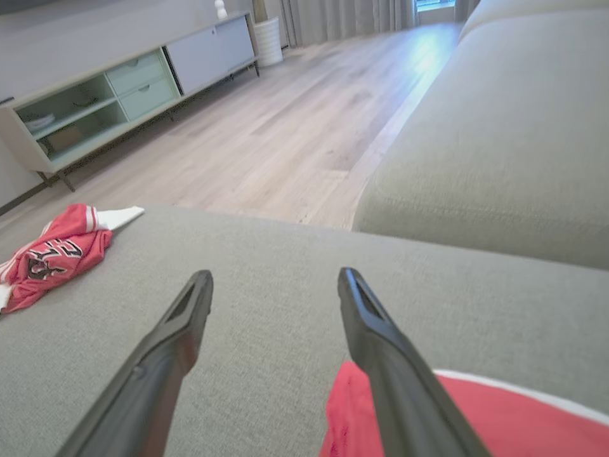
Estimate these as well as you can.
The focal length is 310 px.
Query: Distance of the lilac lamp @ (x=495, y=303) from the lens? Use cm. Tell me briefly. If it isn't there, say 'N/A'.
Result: N/A
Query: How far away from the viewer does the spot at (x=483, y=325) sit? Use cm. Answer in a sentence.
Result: In camera coordinates, the spot at (x=483, y=325) has a depth of 24.3cm.
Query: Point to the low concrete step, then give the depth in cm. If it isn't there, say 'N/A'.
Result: N/A
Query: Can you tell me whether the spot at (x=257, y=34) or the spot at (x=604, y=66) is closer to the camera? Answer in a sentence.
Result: For the spot at (x=257, y=34) versus the spot at (x=604, y=66), closer to the camera is the spot at (x=604, y=66).
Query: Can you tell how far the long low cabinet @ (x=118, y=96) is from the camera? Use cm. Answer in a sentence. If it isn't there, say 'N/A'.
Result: Relative to the camera, the long low cabinet @ (x=118, y=96) sits at a depth of 183.2cm.
